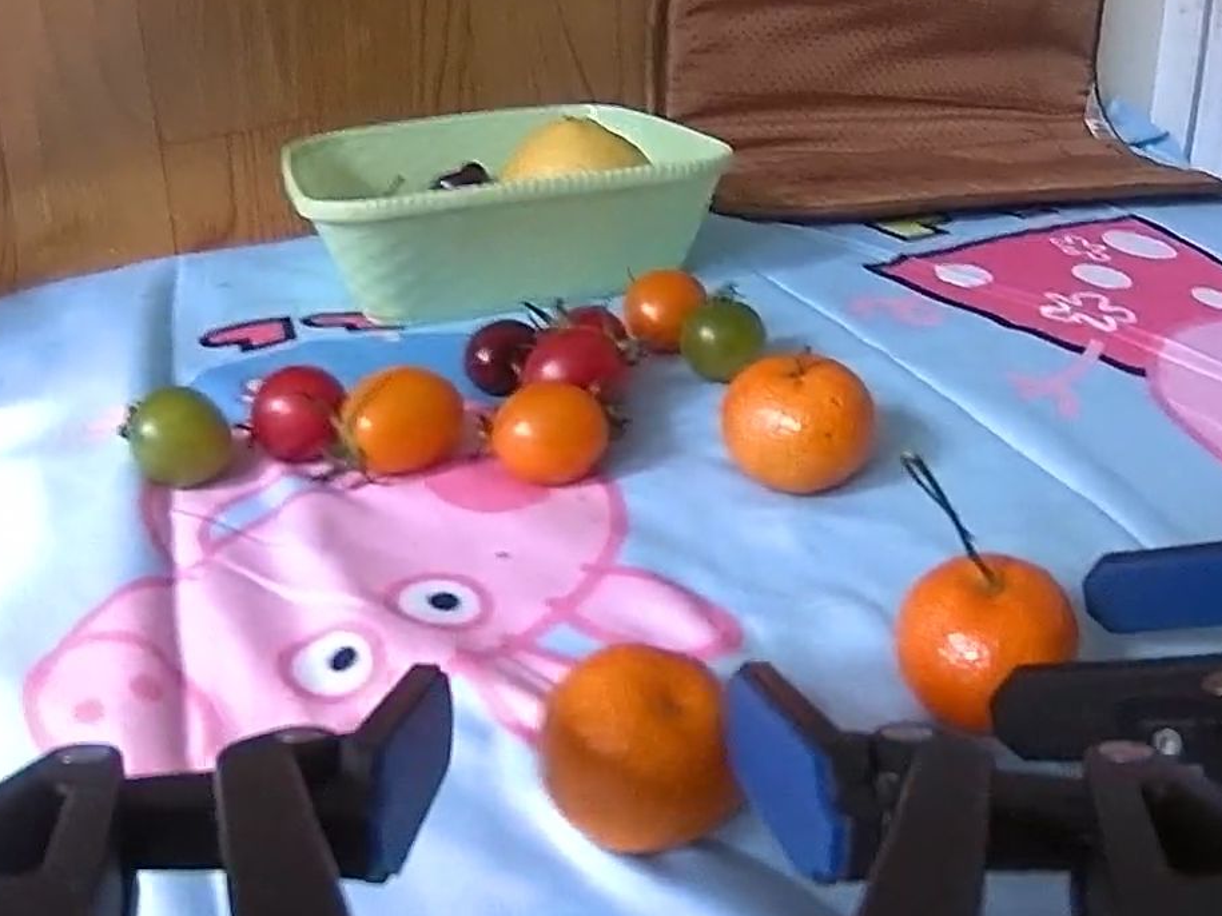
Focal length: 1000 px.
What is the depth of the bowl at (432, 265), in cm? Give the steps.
Actual size ~ 15.3 cm
Edges: (319, 237), (717, 183)
Apparent size = sqrt((717 - 319)**2 + (237 - 183)**2) = 402 px
Distance from the camera = focal length * actual size / apparent size = 1000 * 15.3 / 402 = 38.1 cm
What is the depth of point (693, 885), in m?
0.161
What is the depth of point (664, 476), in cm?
27.3
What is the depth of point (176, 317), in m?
0.390
